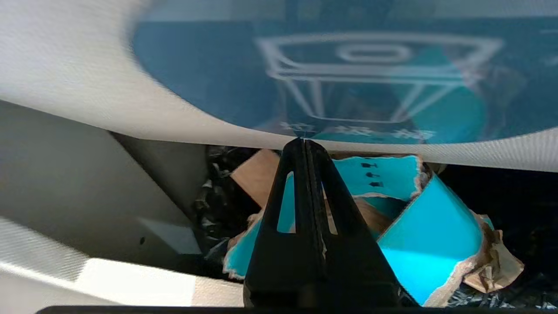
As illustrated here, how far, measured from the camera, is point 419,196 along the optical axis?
0.160 meters

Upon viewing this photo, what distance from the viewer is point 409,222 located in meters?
0.161

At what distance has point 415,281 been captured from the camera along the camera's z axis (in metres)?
0.162

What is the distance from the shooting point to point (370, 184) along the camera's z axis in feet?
0.529

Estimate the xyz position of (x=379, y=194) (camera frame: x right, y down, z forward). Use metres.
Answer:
(0.058, 0.020, 0.162)

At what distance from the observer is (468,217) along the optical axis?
0.165 metres

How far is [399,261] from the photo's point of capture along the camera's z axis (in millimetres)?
162

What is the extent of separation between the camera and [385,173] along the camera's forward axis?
152 millimetres

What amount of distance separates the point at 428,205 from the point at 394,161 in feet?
0.133

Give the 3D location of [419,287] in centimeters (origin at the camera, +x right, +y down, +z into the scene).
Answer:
(8.1, 7.4, 16.2)

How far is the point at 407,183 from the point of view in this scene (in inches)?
6.07

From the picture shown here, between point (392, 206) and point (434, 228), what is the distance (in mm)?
26

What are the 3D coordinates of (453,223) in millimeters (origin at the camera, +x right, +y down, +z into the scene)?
(101, 37, 162)

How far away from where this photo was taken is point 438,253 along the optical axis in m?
0.162
